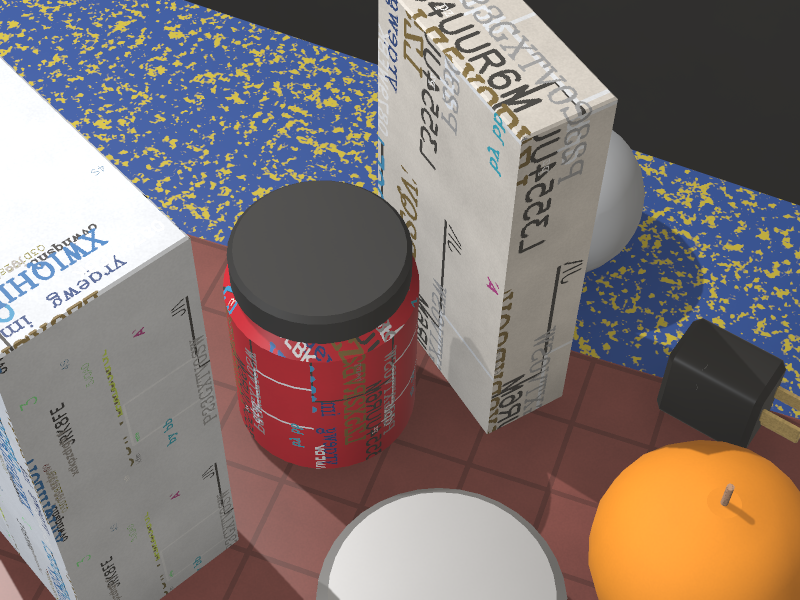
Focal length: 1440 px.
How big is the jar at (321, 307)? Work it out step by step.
Actual span: about 11.1 cm
Edge pixels: (321, 180), (321, 468)
Apparent span = 468 - 180 = 288 px
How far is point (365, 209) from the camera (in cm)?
50.5
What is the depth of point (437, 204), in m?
0.509
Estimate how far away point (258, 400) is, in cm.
52.4
